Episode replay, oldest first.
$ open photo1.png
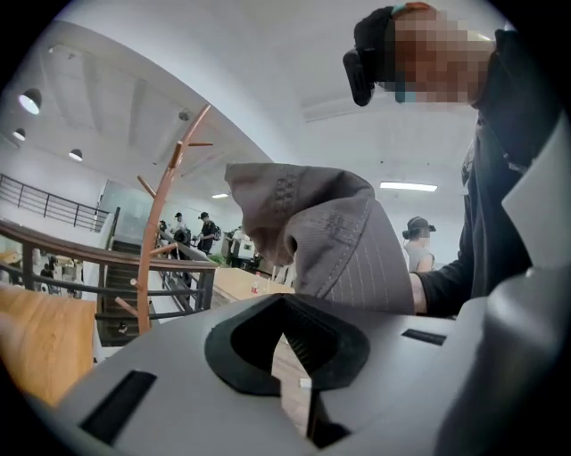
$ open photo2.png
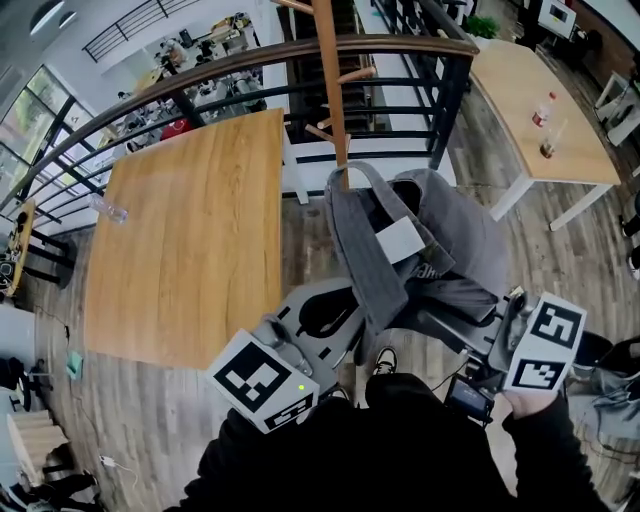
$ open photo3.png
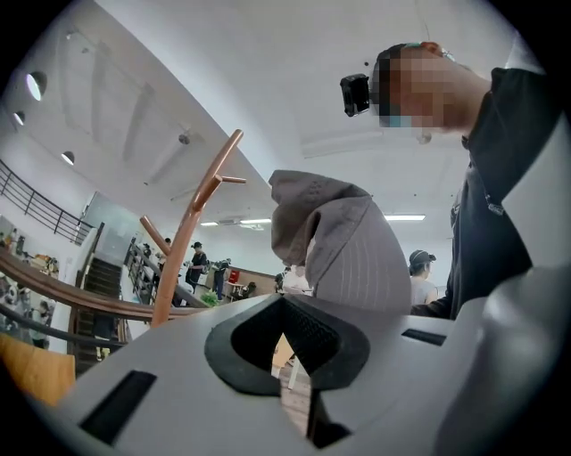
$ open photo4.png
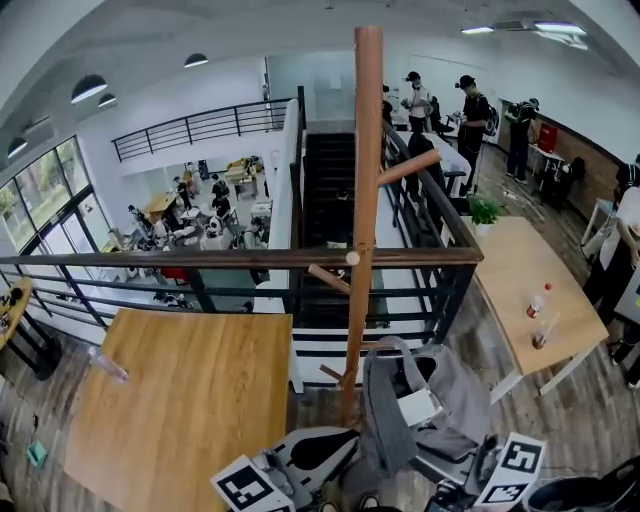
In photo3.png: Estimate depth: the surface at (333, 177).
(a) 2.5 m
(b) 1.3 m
(a)

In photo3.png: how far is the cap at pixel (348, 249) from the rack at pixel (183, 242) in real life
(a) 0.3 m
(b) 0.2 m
(a)

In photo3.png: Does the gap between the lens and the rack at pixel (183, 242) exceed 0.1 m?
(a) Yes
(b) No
(a)

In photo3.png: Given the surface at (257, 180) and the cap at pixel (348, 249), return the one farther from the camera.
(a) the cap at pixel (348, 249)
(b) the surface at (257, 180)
(b)

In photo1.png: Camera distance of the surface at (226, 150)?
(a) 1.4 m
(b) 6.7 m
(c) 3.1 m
(c)

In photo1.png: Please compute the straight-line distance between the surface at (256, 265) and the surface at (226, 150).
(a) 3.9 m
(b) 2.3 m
(a)

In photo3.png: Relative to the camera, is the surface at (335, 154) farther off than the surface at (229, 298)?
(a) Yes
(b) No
(b)

